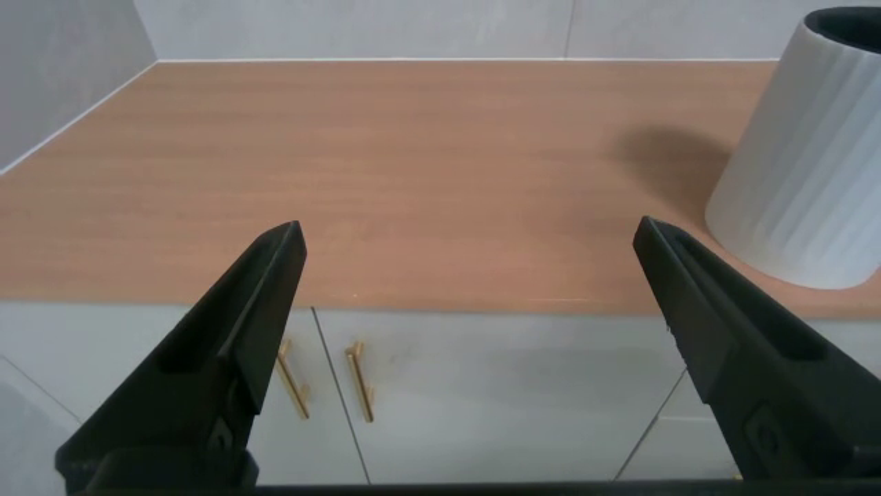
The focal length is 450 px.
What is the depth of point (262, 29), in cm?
80.5
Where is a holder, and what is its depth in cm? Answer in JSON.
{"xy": [812, 152], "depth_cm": 35.6}
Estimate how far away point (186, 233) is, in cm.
48.2
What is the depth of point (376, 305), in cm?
41.1
